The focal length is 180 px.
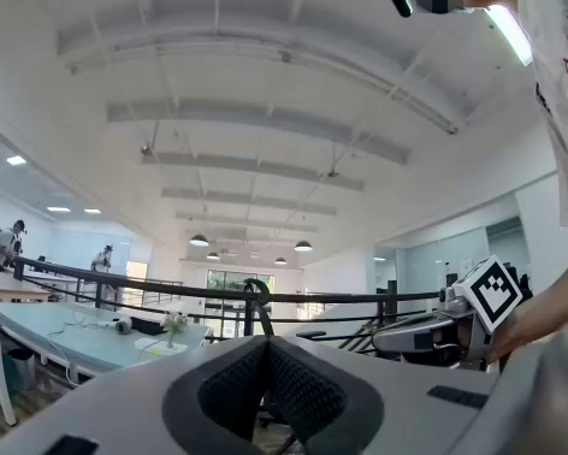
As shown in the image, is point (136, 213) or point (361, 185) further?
point (361, 185)

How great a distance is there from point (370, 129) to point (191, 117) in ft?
9.65

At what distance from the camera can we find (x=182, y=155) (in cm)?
362.3

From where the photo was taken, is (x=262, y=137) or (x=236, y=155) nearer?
(x=262, y=137)

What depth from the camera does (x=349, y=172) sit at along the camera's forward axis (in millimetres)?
4228

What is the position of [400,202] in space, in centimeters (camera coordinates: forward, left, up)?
(378.0, -259.3, 58.5)

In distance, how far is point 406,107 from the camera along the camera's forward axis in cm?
219.1

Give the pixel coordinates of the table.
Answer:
[81,332]

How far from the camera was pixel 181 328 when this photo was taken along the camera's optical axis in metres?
0.91

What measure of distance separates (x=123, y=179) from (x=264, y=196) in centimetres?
360.3

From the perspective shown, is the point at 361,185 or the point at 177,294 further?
the point at 361,185

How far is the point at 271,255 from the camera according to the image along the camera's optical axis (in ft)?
20.91

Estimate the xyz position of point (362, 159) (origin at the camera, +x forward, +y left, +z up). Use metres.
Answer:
(3.696, -1.680, 1.457)

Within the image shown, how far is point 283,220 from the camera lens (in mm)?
6207

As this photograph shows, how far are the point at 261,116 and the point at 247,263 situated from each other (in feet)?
15.38

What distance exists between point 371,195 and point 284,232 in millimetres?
3144

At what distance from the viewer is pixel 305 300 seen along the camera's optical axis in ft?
4.46

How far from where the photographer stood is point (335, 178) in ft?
14.61
